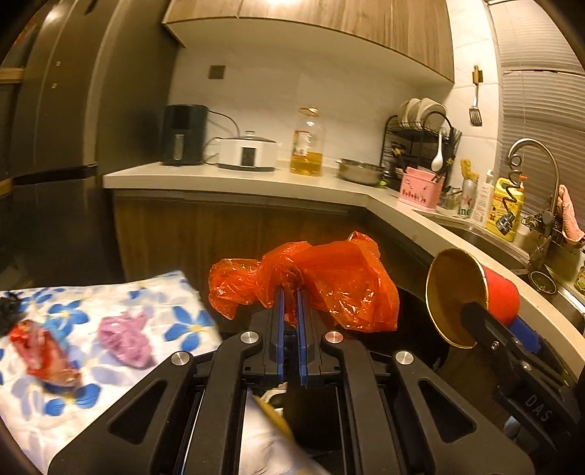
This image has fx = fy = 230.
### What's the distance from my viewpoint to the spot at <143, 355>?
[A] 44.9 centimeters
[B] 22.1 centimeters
B

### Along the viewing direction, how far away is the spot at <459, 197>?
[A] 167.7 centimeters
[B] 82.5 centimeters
B

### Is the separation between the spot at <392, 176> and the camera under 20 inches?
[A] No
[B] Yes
A

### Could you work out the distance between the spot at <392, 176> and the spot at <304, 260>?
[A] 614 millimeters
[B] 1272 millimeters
B

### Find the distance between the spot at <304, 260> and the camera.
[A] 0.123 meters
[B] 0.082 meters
A

